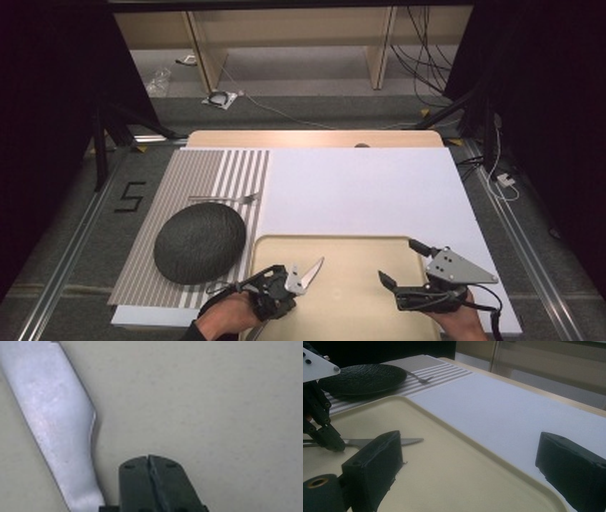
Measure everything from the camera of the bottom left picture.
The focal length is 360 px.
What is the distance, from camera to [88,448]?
0.372 ft

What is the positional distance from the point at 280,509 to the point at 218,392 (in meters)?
0.043

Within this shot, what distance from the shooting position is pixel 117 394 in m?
0.119

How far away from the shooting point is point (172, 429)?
0.118m

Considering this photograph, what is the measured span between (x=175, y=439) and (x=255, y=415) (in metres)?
0.027

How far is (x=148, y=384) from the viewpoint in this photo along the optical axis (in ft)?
0.394

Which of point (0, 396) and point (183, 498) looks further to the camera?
point (0, 396)

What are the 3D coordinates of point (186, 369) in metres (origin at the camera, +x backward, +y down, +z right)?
(-0.122, -0.018, 0.011)

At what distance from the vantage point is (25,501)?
0.112m

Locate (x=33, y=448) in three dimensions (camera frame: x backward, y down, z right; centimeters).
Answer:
(-11.5, 0.7, -3.9)

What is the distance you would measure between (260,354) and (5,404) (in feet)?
0.283

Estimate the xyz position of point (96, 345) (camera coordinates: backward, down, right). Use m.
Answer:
(-0.122, -0.027, -0.019)

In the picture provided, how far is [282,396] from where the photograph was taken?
12.2cm

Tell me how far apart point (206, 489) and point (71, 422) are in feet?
0.160

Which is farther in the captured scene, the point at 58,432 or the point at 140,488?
the point at 58,432

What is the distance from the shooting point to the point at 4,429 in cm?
11.5

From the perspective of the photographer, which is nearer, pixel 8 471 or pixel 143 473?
pixel 143 473

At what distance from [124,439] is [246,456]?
0.040m

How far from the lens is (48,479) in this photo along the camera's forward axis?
4.47 inches

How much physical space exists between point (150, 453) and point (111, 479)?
17mm

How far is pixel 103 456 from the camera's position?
0.114 metres
